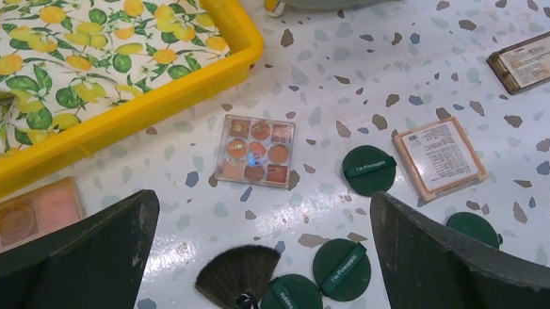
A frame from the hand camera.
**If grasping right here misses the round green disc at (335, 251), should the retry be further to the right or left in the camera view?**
Right

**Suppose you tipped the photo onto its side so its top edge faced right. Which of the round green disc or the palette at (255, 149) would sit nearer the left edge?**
The round green disc

